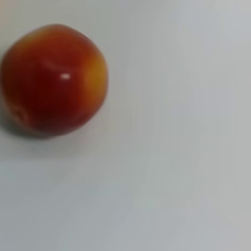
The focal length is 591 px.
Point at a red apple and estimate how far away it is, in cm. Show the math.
Position in the image: (54, 80)
Endpoints: (13, 120), (91, 41)
Apparent size = sqrt((91 - 13)^2 + (120 - 41)^2) = 111 px
True size: about 7.8 cm
Distance from the camera = focal length * true size / apparent size = 591 * 7.8 / 111 = 41.5 cm
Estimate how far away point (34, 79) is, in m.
0.394
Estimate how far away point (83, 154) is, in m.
0.446
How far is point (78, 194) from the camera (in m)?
0.431
